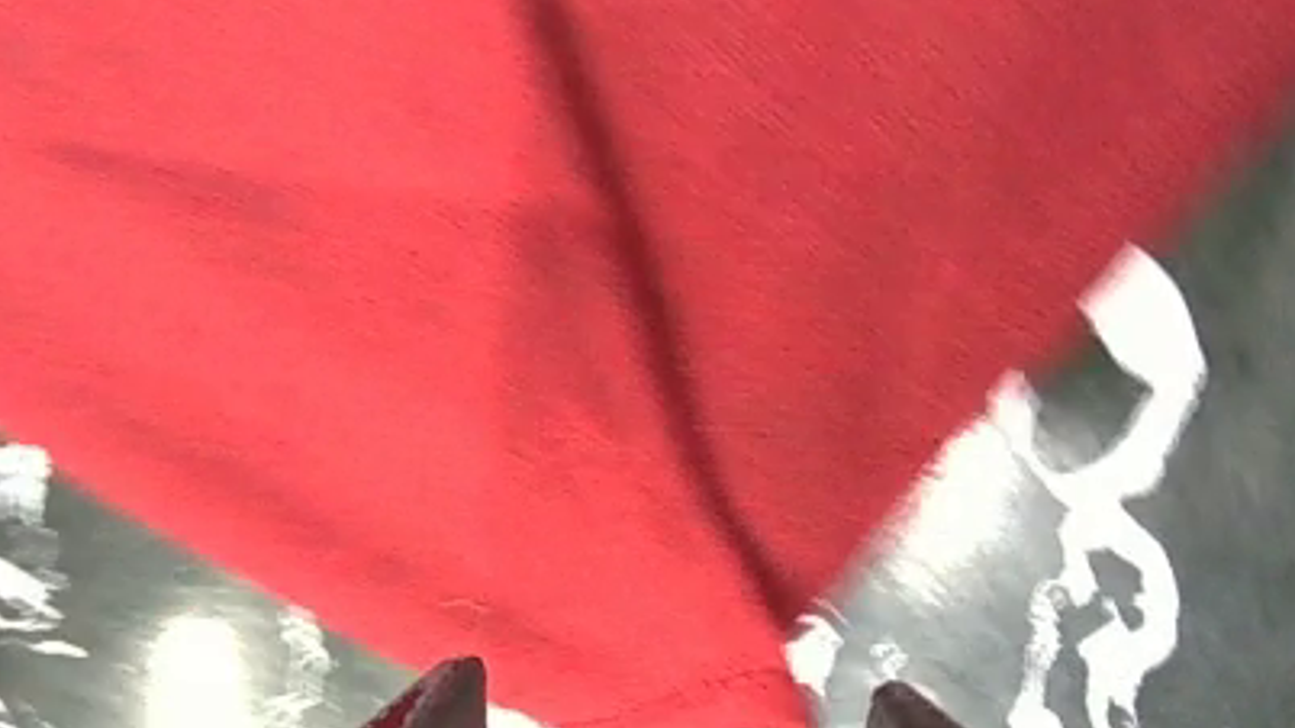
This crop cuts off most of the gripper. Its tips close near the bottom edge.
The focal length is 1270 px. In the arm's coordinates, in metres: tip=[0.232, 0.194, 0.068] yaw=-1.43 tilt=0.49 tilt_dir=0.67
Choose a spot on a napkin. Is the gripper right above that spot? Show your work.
Napkin: pixel (439, 143)
Where the gripper would land: (761, 510)
Offset right in the picture ≈ -0.047 m
Offset up in the picture ≈ 0.055 m
Picture right, in the arm's axes = (cos(yaw), sin(yaw)) = (cos(-1.43), sin(-1.43)) = (0.140, -0.990)
Picture up, in the arm's axes = (-sin(yaw), cos(yaw)) = (0.990, 0.140)
Move = offset right × picture right + offset up × picture up = -0.047 × (0.140, -0.990) + 0.055 × (0.990, 0.140) = (0.048, 0.054) m
New position = tip + move = (0.232, 0.194) + (0.048, 0.054) = (0.280, 0.248) m
Length of the move = √(0.048² + 0.054²) = 0.072 m
Lined up (within 0.02 m)? 0.072 ≥ 0.02, so no
